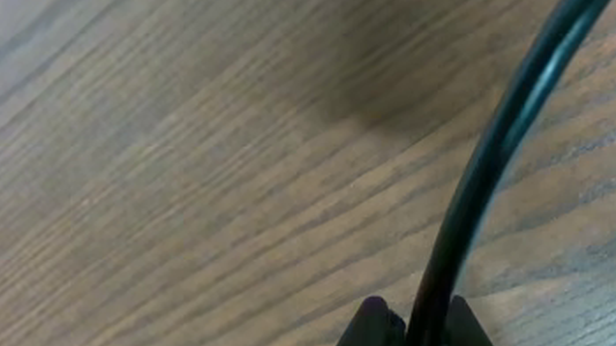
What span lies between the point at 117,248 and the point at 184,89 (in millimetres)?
80

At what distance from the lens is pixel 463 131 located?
20.1 centimetres

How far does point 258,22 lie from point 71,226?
13.6 cm

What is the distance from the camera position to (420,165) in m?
0.209

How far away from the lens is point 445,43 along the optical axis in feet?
0.662

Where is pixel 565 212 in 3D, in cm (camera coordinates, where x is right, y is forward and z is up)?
(8.7, 18.5, -1.4)

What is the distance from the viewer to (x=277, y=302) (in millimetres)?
243

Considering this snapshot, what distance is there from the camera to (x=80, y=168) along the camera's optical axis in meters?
0.290

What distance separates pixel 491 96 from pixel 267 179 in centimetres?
9.7

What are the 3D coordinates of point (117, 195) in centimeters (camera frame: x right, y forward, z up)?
(-8.4, 28.0, -0.9)

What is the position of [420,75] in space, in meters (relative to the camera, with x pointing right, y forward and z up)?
(0.042, 0.207, 0.036)

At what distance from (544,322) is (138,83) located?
198 millimetres

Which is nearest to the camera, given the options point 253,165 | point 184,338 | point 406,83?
point 406,83

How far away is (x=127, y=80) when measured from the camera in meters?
0.274

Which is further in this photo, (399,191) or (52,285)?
(52,285)

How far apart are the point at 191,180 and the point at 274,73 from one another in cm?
6.1

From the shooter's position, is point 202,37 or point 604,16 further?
point 202,37

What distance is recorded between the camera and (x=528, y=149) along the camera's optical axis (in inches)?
7.46

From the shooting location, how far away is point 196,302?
0.262m

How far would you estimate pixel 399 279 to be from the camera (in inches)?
8.51

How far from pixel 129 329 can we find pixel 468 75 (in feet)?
0.622

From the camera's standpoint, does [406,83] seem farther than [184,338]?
No

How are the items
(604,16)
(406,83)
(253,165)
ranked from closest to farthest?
(604,16) < (406,83) < (253,165)
